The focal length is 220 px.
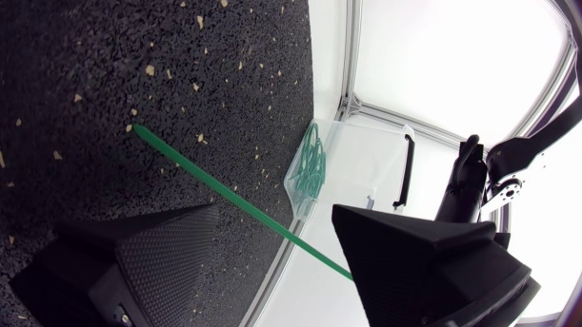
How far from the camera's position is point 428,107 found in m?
0.676

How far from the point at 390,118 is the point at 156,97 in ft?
2.708

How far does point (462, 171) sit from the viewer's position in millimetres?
200

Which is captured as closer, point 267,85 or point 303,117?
point 267,85

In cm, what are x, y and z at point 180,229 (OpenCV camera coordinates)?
(-3.8, 2.4, 6.6)

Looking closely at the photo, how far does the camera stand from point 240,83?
0.145 metres

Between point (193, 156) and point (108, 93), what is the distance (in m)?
0.071

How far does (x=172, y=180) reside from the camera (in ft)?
0.368

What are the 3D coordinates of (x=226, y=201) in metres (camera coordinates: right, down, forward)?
(-0.057, 0.034, 0.183)

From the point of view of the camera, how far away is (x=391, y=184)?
0.656m

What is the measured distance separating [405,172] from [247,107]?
234mm

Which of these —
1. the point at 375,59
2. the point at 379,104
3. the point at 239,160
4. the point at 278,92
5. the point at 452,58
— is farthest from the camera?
the point at 379,104

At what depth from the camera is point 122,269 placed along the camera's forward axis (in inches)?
1.41

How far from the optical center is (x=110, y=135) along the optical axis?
0.215 ft

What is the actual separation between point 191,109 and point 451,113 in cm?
86.0

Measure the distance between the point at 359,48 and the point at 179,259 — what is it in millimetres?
721

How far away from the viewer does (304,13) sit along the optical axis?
203mm

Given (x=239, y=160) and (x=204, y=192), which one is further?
(x=239, y=160)

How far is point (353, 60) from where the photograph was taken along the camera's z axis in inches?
24.12

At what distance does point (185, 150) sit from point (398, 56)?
69.0 cm

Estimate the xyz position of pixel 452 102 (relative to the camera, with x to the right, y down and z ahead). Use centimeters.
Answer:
(58.7, -20.9, 59.5)

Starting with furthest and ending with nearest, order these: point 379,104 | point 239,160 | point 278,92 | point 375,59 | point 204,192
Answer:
1. point 379,104
2. point 375,59
3. point 278,92
4. point 239,160
5. point 204,192

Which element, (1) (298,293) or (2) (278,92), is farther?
(1) (298,293)
